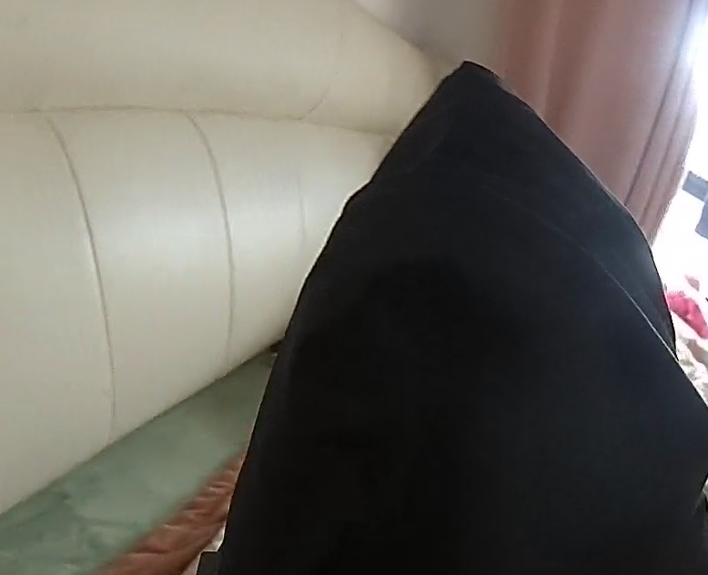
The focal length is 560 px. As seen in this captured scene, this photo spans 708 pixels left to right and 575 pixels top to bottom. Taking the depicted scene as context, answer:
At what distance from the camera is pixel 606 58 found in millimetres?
1464

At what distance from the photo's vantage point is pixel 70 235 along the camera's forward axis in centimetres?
43.1

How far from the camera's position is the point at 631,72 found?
4.733 ft

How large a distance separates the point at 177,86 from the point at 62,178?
0.668 ft

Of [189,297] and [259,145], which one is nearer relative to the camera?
[189,297]

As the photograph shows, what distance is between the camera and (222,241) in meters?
0.66

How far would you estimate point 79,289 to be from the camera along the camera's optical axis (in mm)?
444

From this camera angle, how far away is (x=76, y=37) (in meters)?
0.41

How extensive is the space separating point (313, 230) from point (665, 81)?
4.075 ft

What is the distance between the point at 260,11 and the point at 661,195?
1.31 m

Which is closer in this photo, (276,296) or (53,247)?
(53,247)

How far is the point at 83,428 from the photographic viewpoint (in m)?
0.48

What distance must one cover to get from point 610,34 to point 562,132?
0.36 metres

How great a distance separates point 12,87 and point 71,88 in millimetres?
68

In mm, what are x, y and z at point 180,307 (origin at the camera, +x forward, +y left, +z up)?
(596, 189, -19)

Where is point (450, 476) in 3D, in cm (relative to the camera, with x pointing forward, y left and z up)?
(10.9, -2.0, -3.8)

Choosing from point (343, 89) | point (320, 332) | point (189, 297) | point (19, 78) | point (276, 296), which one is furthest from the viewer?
point (343, 89)

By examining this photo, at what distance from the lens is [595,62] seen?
1.48m

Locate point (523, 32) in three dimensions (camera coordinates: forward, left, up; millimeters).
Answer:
(1529, -529, 794)

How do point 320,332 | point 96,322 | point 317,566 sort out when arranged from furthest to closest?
1. point 96,322
2. point 320,332
3. point 317,566

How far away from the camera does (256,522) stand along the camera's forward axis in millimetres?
92

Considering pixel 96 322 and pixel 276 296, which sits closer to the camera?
pixel 96 322

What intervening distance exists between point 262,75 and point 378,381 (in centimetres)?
68.8
